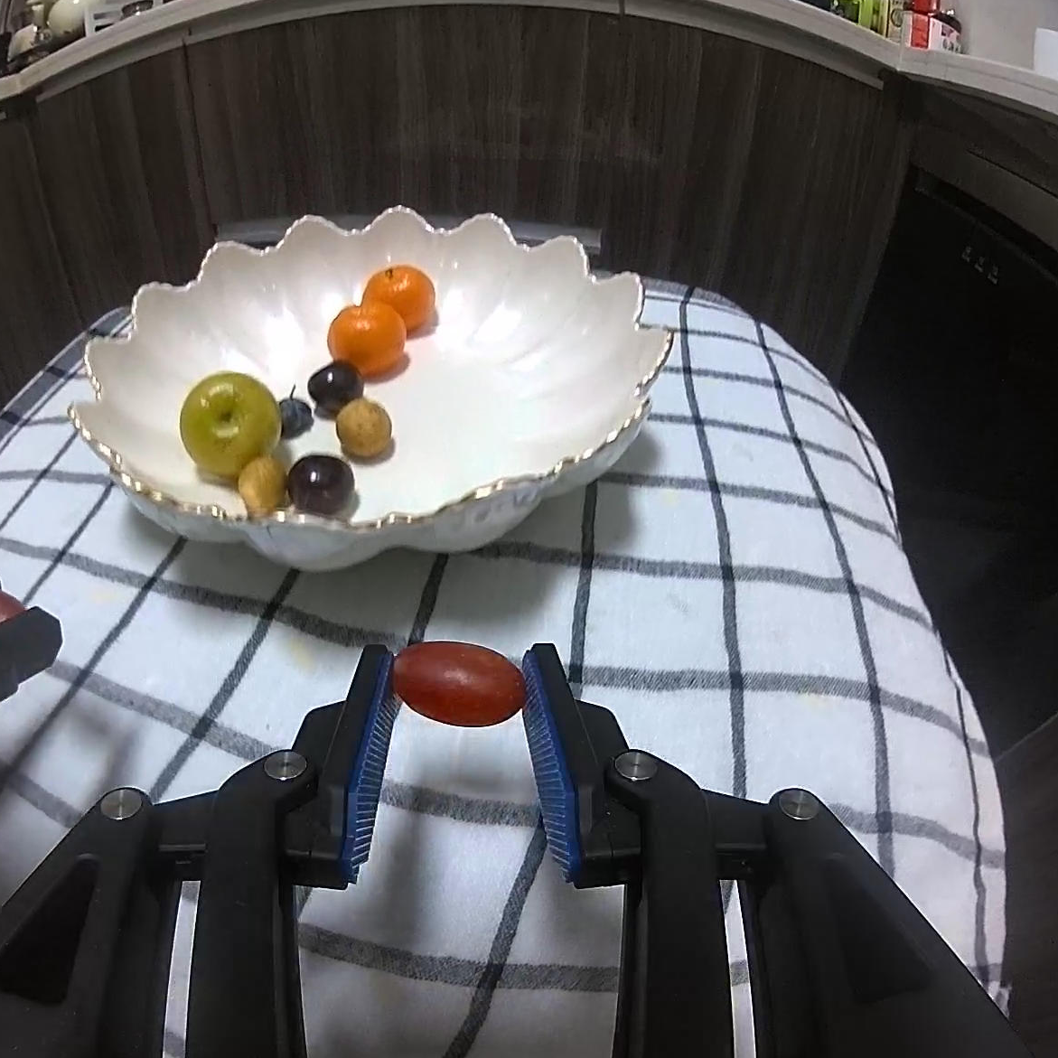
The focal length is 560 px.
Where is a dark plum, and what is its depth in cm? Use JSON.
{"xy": [322, 481], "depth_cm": 21.8}
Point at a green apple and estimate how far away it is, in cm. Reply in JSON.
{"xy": [231, 416], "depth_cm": 22.0}
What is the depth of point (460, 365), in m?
0.312
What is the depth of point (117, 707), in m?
0.170
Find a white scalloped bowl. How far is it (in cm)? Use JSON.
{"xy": [518, 395], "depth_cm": 29.0}
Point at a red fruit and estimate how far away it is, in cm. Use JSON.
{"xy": [462, 685], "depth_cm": 10.8}
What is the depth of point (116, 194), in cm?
68.5
